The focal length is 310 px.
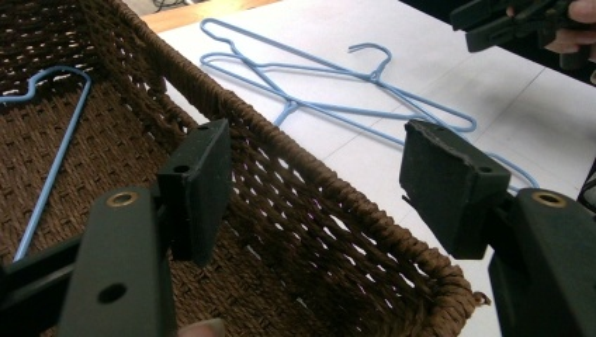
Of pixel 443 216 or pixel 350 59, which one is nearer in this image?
pixel 443 216

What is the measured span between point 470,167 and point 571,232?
2.4 cm

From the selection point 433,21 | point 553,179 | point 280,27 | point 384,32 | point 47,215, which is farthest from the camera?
point 433,21

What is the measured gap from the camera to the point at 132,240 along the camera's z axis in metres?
0.061

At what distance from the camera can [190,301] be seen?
196 mm

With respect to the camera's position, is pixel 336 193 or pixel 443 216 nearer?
pixel 443 216

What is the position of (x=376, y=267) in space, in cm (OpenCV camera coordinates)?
(3.5, 4.4, 13.2)

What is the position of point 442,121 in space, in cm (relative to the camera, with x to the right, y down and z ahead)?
(17.2, -5.5, 35.8)

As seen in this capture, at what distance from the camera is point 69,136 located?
0.871 ft

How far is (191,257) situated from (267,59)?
358 millimetres

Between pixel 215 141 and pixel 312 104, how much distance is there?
26.4 cm

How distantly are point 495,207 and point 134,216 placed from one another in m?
0.089

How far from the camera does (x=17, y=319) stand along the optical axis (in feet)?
0.197

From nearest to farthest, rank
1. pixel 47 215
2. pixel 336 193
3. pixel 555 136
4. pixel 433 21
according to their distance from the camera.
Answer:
pixel 336 193, pixel 47 215, pixel 555 136, pixel 433 21

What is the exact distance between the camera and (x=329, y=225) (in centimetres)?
14.5

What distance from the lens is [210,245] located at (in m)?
0.088

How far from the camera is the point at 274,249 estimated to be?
0.201 m

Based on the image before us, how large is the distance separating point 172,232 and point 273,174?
89 millimetres

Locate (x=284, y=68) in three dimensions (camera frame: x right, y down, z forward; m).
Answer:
(-0.015, -0.129, 0.391)

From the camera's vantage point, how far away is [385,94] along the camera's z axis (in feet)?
1.250

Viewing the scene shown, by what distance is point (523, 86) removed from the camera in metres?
0.436

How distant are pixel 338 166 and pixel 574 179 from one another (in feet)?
0.860
